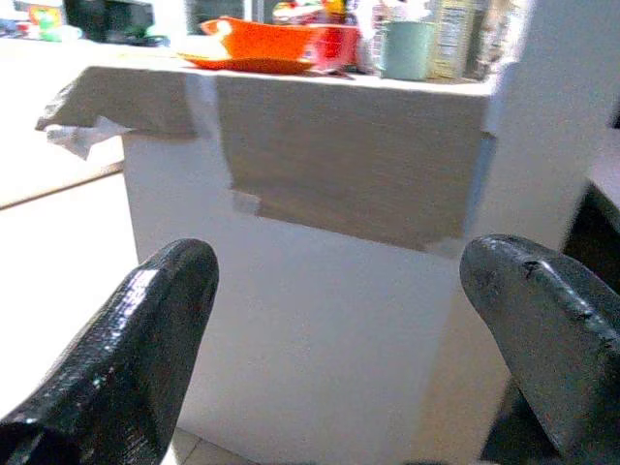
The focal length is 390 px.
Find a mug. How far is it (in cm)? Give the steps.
Location: (408, 39)
Edges: (382, 47), (431, 53)
Span in the image = sqrt((431 - 382)^2 + (53 - 47)^2) = 49 px
Physical span ≈ 7.6 cm
Depth = focal length * physical span / span in the image = 390 * 7.6 / 49 = 60.5 cm
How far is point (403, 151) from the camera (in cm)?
44.6
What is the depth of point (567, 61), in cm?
36.1
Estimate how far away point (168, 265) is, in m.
0.079
